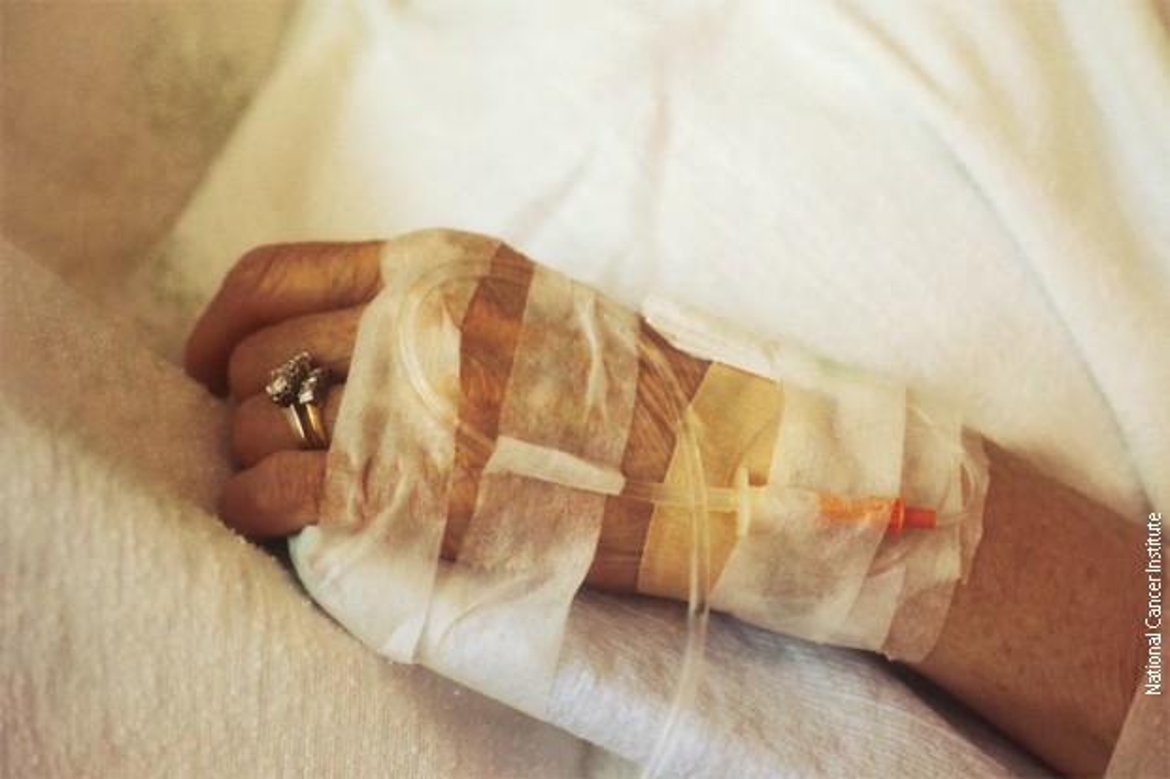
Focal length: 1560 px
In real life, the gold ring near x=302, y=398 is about 2.3 cm long.
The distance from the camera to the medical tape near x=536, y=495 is 39.0 cm.
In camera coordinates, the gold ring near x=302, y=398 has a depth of 39.3 cm.
